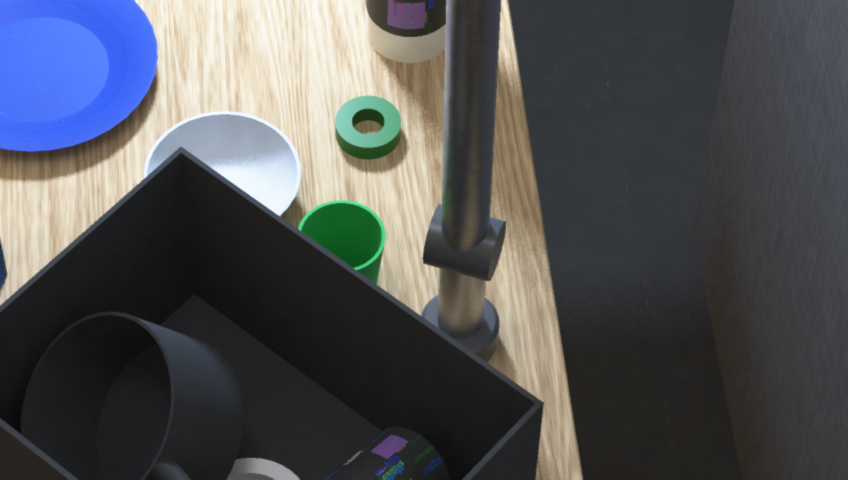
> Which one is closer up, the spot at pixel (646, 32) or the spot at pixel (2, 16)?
Going with the spot at pixel (2, 16).
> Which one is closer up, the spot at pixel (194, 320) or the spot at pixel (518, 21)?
Going with the spot at pixel (194, 320).
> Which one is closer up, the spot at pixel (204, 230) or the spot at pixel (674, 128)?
Going with the spot at pixel (204, 230).
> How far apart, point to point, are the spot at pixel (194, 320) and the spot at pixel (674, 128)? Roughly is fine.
Approximately 136 centimetres.
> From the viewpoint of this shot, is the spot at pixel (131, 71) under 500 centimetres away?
Yes
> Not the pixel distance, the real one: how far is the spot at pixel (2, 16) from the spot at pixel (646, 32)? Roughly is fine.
About 134 centimetres.
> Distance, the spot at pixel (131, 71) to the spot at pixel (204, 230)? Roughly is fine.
Best guess: 31 centimetres.
